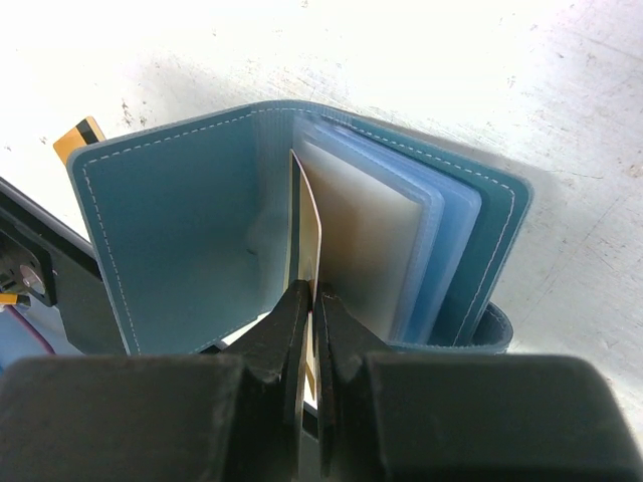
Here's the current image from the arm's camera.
Input: What's the 3D distance the point at <212, 266> to the point at <369, 258> (m)?
Output: 0.063 m
Input: What is the distance between the point at <545, 322> and the point at <639, 325>, measured point to point (m)?
Output: 0.025 m
Input: Distance of the point at <367, 204> from the lens (m)?
Output: 0.119 m
Input: From the point at <186, 75>, how far is the point at <367, 204> (m)?
Output: 0.096 m
Input: Estimate the distance between the camera and the point at <212, 266>. Report lengths in m.
Output: 0.153 m
